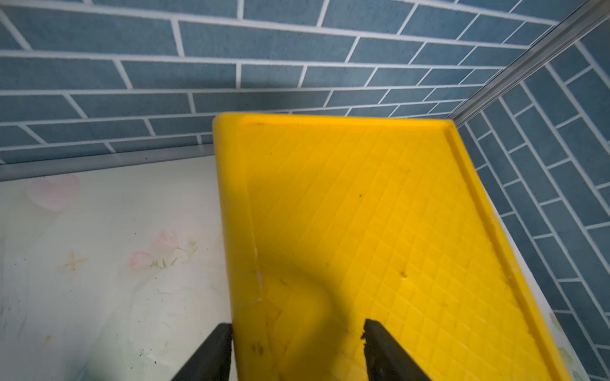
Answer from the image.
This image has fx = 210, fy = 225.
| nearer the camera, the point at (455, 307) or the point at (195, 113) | the point at (455, 307) |
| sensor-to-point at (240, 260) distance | 9cm |
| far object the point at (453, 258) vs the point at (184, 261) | the point at (184, 261) |
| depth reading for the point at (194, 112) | 31cm |
